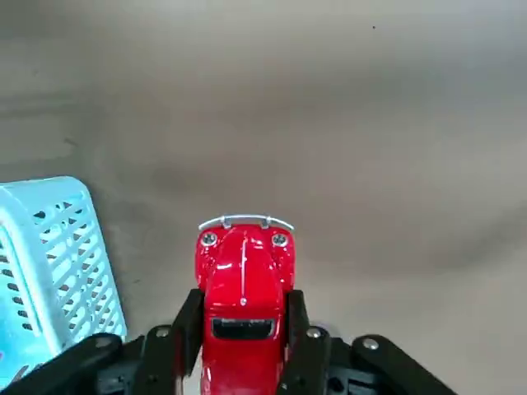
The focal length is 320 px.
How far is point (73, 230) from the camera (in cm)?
34.9
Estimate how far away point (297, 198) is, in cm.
42.6
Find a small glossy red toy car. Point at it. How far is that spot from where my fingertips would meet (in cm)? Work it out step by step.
Where the fingertips would meet: at (248, 305), depth: about 15.6 cm
Small glossy red toy car: at (244, 251), depth: about 14.1 cm
Ahead = object depth - fingertip depth = 14.1 - 15.6 = -1.5 cm
Right of the fingertips: about -0.1 cm
Down from the fingertips: about -2.9 cm
Total distance = sqrt(ahead^2 + right^2 + down^2) = sqrt((-1.5)^2 + (-0.1)^2 + (-2.9)^2) = 3.3 cm
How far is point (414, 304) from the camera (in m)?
0.477
